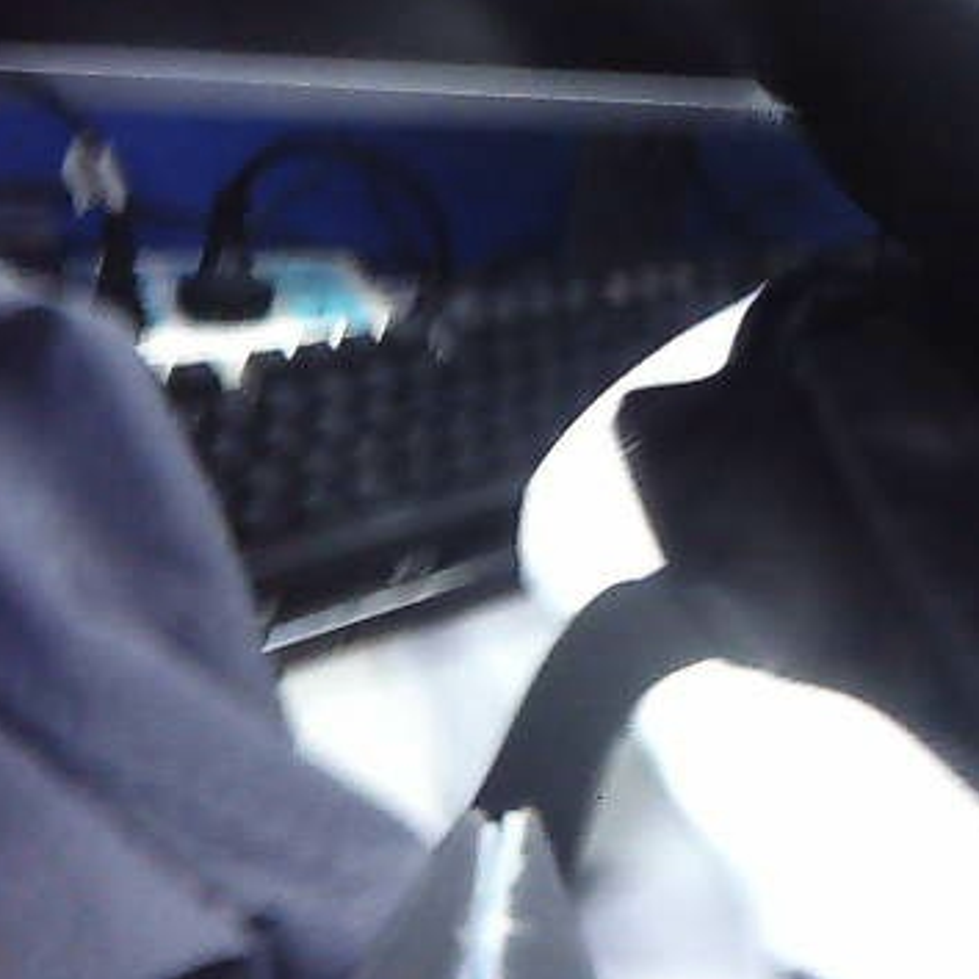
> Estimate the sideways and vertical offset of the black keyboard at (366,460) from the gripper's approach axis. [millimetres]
78 millimetres to the left; 163 millimetres down
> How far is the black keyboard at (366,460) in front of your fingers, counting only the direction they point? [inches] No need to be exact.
11 inches
